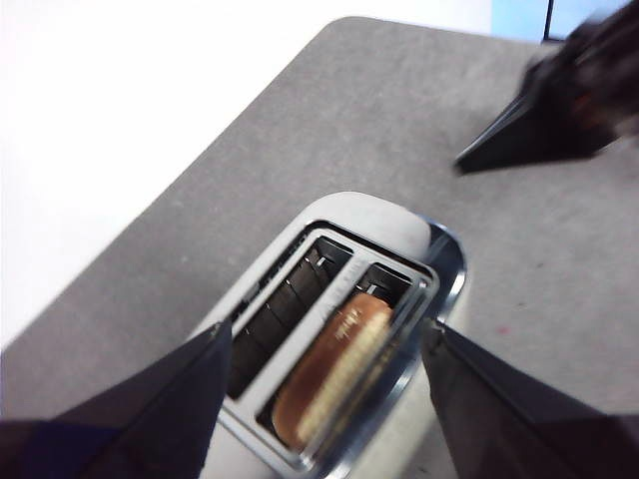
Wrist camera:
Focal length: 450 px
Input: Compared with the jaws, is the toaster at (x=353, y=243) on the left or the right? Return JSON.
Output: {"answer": "right"}
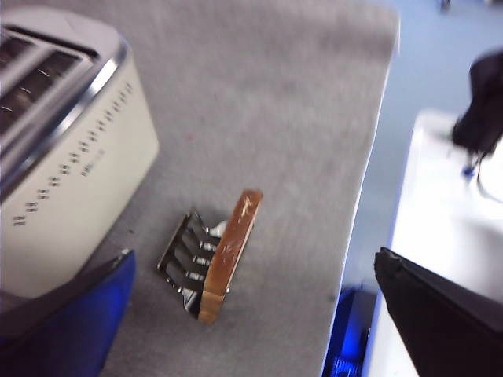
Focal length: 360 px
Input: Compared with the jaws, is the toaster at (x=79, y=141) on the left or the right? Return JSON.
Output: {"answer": "left"}
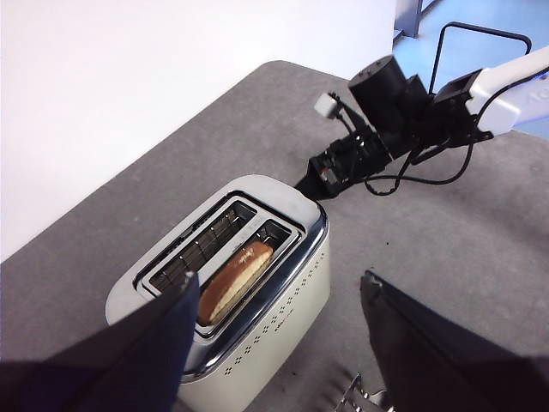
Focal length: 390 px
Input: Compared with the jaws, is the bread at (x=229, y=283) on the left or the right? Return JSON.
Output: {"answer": "left"}
